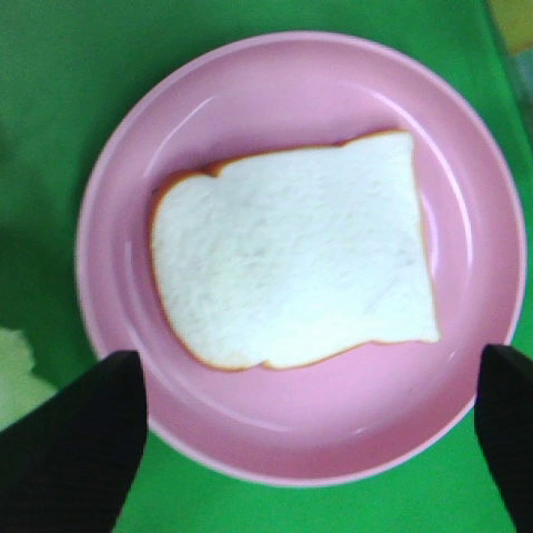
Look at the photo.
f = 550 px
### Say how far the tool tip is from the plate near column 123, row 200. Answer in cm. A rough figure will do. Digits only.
14

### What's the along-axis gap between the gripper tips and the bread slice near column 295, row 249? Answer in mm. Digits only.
125

